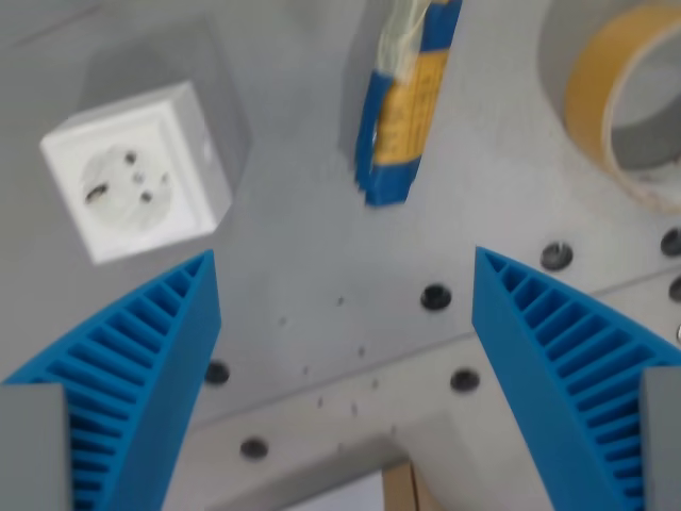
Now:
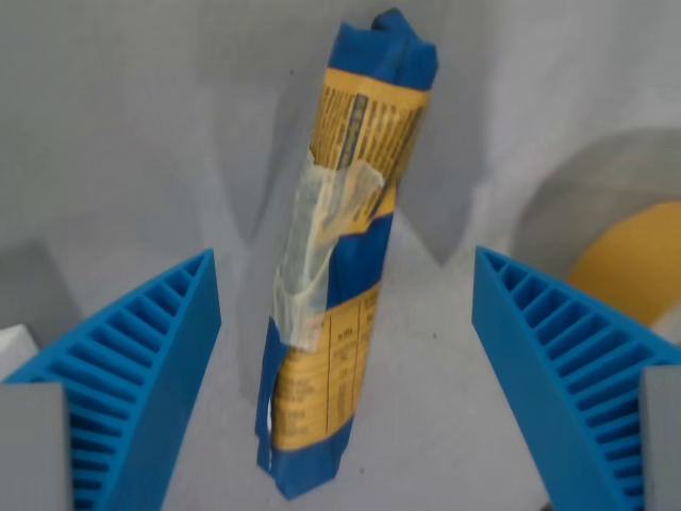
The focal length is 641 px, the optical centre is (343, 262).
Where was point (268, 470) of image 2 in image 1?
[366, 184]
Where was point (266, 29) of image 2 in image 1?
out of view
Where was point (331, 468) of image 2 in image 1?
[404, 192]
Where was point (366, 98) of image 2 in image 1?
out of view
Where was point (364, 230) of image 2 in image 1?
[445, 3]
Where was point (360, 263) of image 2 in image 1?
[441, 27]
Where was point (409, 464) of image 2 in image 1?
[452, 212]
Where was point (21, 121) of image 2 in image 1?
out of view
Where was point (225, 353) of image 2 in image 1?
[328, 114]
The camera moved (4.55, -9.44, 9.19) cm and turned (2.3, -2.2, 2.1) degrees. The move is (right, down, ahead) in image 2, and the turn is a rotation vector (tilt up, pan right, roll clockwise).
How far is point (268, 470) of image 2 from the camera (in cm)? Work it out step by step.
Match in image 1: (366, 184)
Lens distortion: small
With the camera's turn undone = (366, 184) rotated by (-2.3, 2.2, -2.1) degrees = (388, 209)
Shift in y = 209 - 470 = -261 px
Pixels from centre = 209 - 262 = -53 px
Depth = (focal length * move down - pixels from centre * move ahead) / shift = (641 * (-9.44) - (-53) * 9.19) / (-261) = (-6051.04 - (-487.07)) / (-261) = -5563.97 / (-261) = 21.3 cm
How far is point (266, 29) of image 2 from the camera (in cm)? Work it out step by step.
Match in image 1: out of view, so can't triangulate
Depth by eye: about 19.2 cm
